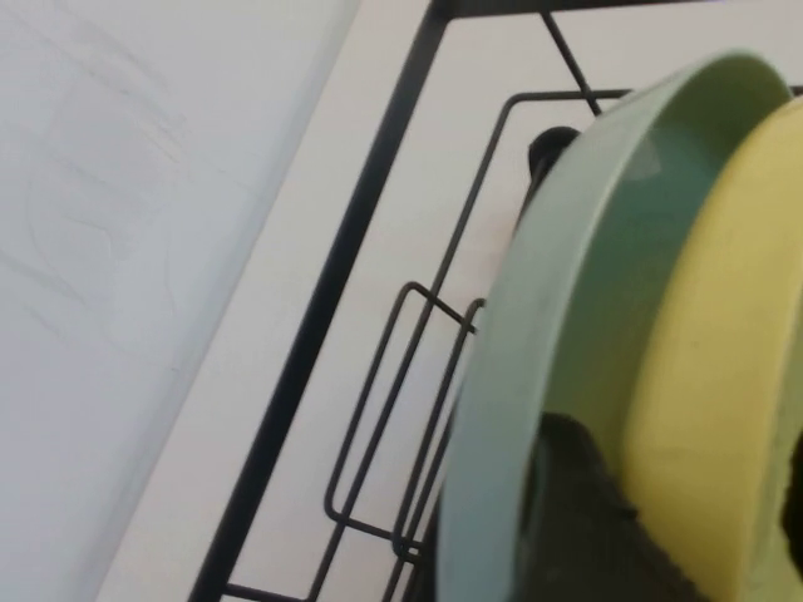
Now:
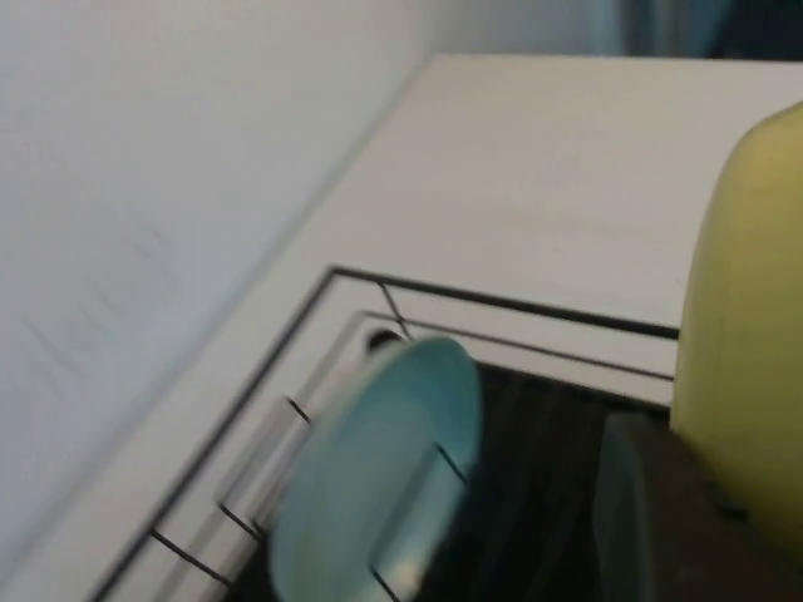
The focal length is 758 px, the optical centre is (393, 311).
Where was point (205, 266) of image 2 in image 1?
[207, 113]
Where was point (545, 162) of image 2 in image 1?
out of view
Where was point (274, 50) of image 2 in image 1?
out of view
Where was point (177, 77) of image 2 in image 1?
out of view
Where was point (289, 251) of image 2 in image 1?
[329, 74]
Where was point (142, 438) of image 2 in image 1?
[174, 372]
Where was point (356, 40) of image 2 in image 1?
out of view
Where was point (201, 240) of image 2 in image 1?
[190, 72]
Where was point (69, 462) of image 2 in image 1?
[77, 421]
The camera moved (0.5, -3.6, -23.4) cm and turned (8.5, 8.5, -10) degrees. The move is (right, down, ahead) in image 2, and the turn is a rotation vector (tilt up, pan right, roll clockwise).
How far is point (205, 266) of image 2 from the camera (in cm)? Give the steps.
Match in image 1: (207, 113)
Lens distortion: small
Corrected for the turn = (207, 113) rotated by (-8.5, -8.5, 10) degrees = (119, 184)
Parallax in x = 119 − 205 = -86 px
Pixels from centre = 119 − 393 = -274 px
Depth = (focal length × move right − pixels from centre × move ahead) ÷ parallax = (758 × 0.5 − (-274) × (-23.4)) ÷ (-86) = (379 − 6411.6) ÷ (-86) = -6032.6 ÷ (-86) = 70.1 cm
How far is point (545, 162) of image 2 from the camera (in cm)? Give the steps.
Match in image 1: out of view, so can't triangulate
Estimated depth ≈ 70.2 cm
